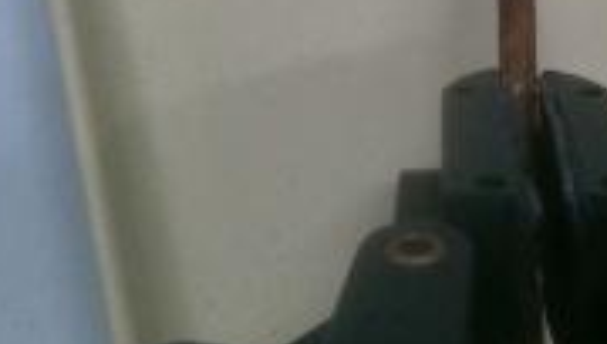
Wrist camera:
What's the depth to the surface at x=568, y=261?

Approximately 7.6 cm.

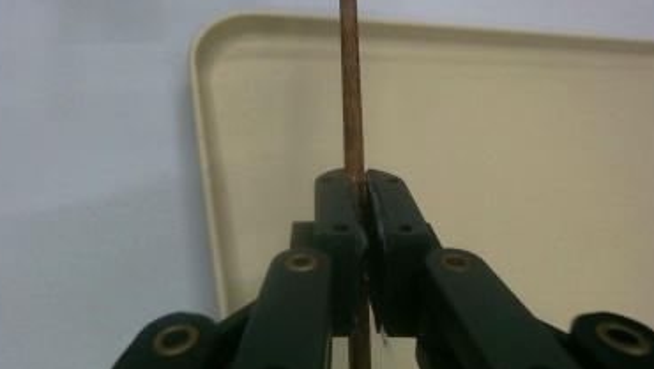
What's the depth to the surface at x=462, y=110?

Approximately 21.2 cm.

